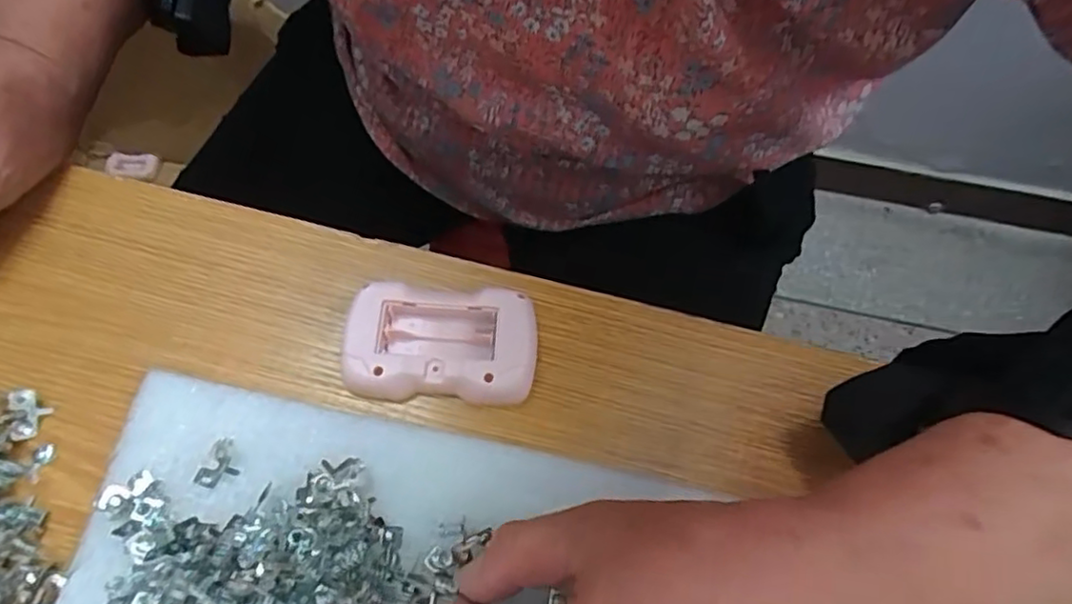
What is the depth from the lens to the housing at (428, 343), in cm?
28.8
